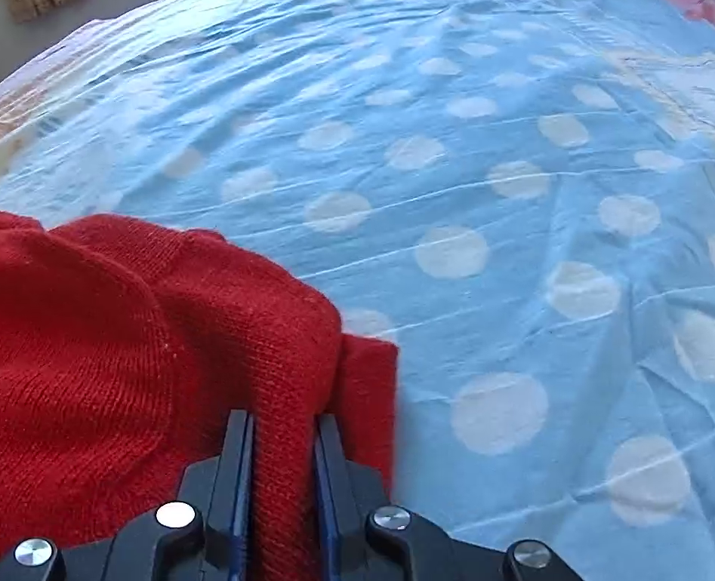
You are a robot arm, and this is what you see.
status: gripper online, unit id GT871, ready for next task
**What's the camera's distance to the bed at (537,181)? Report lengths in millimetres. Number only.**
206

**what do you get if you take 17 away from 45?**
it's 28

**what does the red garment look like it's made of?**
it looks like it's made of knitted yarn, maybe wool.

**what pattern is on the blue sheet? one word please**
dots

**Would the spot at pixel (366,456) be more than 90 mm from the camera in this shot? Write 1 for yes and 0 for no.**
1

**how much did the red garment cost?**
can't tell from the photo

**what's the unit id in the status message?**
the unit id is GT871.

